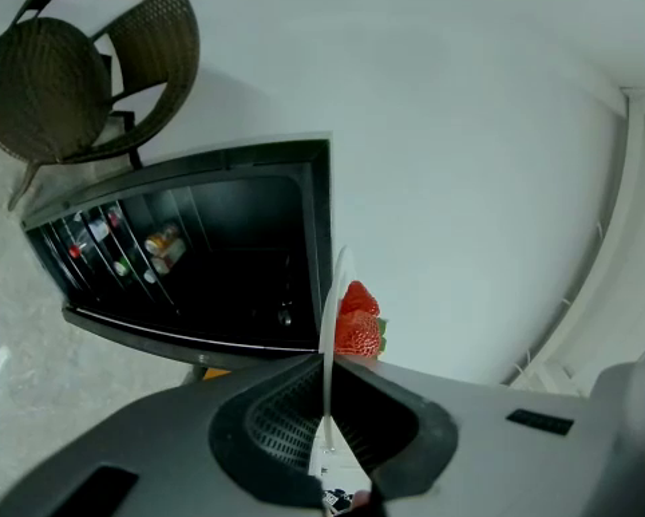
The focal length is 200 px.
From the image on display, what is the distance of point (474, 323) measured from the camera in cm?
107.8

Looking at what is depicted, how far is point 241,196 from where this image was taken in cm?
52.3

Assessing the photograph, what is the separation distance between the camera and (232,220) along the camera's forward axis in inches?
22.08

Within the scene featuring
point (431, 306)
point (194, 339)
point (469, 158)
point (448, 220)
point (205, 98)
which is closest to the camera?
point (194, 339)

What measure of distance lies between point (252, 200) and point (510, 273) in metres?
1.31

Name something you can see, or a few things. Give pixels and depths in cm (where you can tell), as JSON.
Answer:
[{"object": "strawberries", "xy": [357, 322]}, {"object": "plate", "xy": [325, 371], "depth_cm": 9.8}, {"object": "dark fridge", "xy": [230, 272], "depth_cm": 55.8}]

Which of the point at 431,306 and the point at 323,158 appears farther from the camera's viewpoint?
the point at 431,306

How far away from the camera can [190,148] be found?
59.9 cm

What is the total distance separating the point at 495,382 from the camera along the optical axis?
147.3cm

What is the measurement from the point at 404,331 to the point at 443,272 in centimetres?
45.0

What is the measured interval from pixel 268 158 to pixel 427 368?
172.2 centimetres

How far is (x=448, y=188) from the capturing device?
71.9 centimetres

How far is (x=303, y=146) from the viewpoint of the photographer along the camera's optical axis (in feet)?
0.61

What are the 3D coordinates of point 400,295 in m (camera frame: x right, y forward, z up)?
(0.409, 1.009, -0.193)

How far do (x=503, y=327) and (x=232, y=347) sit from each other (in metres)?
1.63

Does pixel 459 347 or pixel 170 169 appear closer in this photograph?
pixel 170 169

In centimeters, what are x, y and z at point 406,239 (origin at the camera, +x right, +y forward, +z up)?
(36.9, 85.2, 8.6)

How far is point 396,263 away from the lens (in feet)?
3.01
